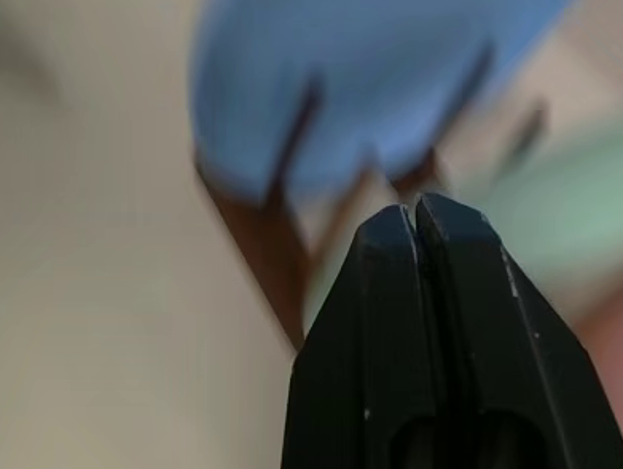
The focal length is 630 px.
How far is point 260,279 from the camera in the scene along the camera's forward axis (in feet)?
0.925

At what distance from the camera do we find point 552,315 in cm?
7.0

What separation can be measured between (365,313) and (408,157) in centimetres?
26.1

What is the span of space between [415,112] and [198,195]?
11.0 cm

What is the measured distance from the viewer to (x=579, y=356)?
66mm

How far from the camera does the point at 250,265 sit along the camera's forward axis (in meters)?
0.285

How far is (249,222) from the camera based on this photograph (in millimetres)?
284

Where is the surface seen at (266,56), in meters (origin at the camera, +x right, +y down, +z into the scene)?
(-0.015, -0.061, 0.213)

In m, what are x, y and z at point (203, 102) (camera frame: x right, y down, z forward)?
(-0.036, -0.044, 0.211)

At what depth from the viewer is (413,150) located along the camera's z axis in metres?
0.319

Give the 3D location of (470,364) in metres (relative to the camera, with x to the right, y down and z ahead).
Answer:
(0.016, 0.013, 0.062)

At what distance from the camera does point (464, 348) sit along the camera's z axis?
0.064 meters

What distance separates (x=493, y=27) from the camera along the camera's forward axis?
0.275 meters

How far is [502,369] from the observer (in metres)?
0.061
